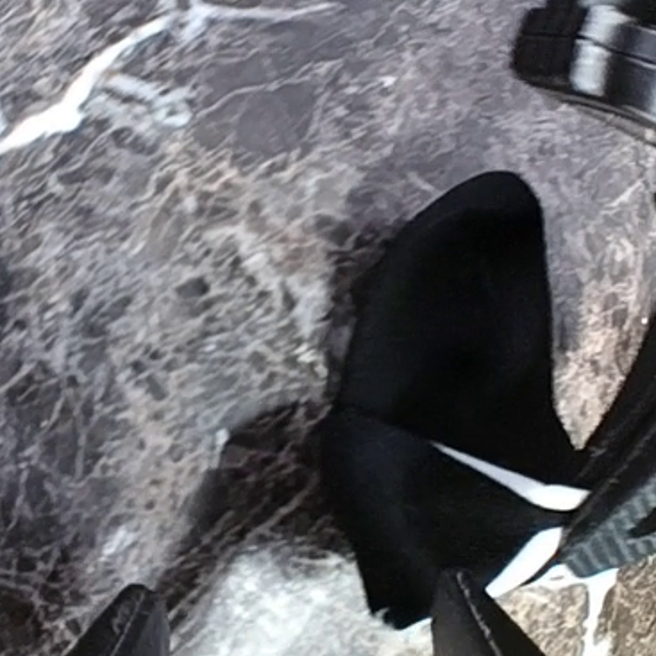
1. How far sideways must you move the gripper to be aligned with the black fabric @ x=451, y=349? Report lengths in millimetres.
38 to the right
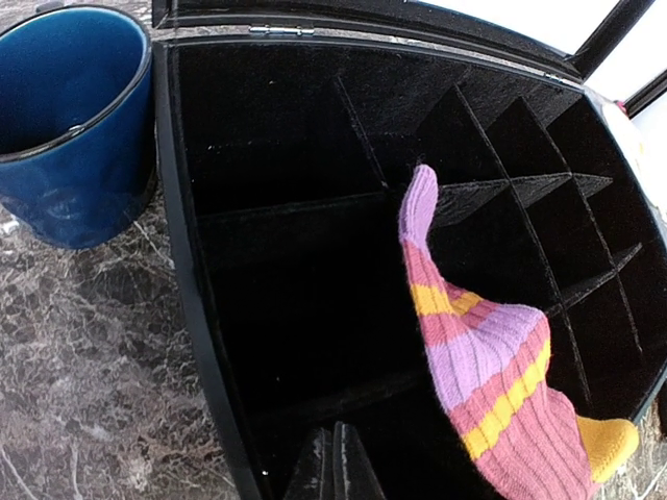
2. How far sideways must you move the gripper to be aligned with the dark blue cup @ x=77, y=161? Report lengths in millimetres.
83 to the left
